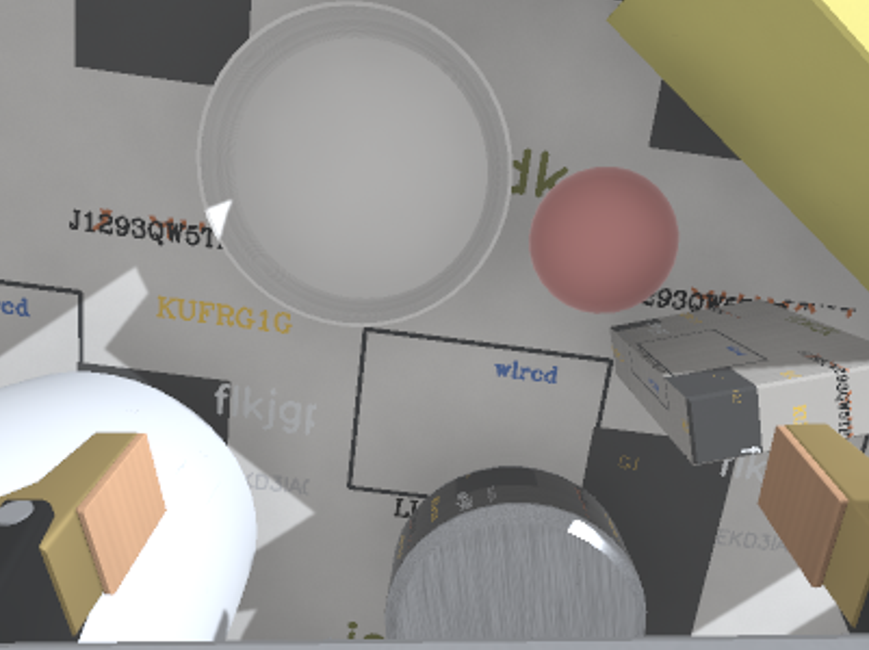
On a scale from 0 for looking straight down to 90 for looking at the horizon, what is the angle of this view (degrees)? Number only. 13
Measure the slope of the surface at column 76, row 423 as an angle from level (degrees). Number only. 86
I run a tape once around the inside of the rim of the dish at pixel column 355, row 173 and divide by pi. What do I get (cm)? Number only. 9.1
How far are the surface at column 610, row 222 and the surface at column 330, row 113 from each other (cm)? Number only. 9.3
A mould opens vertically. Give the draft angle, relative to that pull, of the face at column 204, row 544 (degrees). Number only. 4
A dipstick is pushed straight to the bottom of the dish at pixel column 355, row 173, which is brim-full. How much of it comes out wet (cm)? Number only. 1.3
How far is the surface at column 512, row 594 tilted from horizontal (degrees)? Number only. 0
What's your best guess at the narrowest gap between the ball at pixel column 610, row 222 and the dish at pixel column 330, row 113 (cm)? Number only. 0.8
